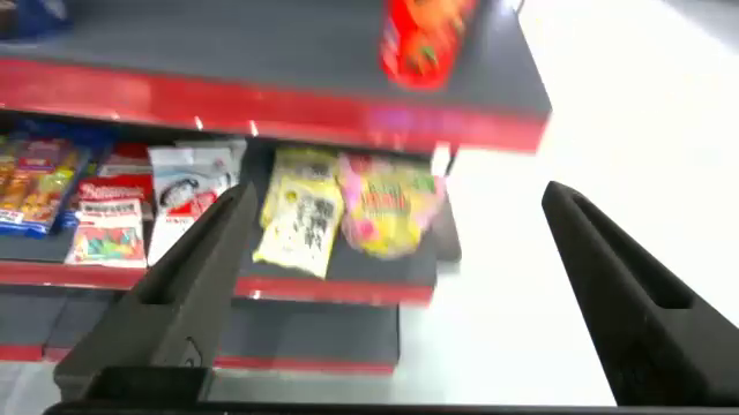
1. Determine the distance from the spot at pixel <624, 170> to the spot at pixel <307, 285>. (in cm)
174.7cm
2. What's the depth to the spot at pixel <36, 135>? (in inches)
28.6in
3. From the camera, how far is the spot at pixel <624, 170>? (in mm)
1796mm
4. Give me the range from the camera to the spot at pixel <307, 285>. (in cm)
69.1cm
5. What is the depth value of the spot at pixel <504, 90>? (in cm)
36.2cm
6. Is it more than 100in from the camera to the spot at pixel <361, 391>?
no
